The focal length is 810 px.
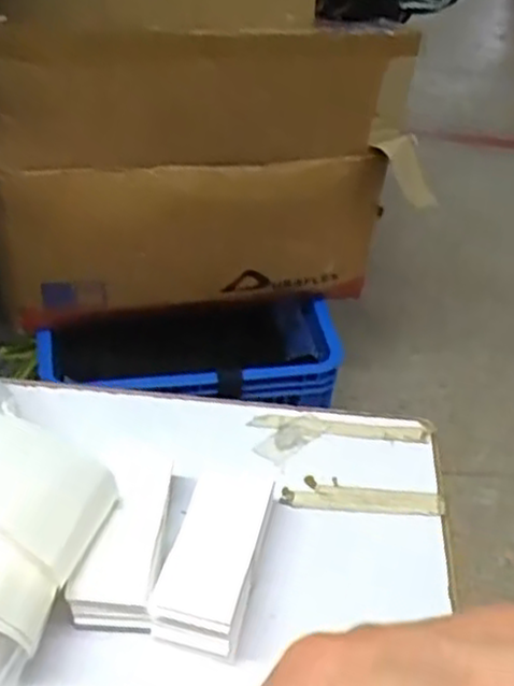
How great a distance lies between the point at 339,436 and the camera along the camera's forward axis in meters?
0.401

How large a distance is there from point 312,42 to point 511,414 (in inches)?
32.23

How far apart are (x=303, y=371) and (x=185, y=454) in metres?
0.723

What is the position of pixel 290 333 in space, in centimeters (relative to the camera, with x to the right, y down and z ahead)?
(5.3, -1.4, 126.7)

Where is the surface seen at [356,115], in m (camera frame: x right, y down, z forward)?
(0.121, -0.274, 0.987)

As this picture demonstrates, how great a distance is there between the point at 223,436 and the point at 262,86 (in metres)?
0.631

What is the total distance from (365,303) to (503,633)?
4.751 feet

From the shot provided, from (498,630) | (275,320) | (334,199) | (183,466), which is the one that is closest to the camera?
(498,630)

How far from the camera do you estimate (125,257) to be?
104.3cm

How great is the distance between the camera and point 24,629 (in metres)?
0.273

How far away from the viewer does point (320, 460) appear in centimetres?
38.8

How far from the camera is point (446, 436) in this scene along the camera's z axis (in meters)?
1.454

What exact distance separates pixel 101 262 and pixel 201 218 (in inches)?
5.48

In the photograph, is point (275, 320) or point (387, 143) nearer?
point (387, 143)

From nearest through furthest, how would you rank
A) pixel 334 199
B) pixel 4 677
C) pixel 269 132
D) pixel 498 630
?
pixel 498 630
pixel 4 677
pixel 269 132
pixel 334 199

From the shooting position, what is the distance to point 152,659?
0.308m

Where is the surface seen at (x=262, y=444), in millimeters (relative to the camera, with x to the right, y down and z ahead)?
(3, 50, 394)

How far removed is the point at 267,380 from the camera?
108.0 cm

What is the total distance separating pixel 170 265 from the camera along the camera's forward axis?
42.02 inches

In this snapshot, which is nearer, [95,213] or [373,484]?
[373,484]

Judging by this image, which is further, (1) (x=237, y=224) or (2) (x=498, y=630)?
(1) (x=237, y=224)

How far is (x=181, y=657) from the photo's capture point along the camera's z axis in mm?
309

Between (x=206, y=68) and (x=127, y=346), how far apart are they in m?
0.429
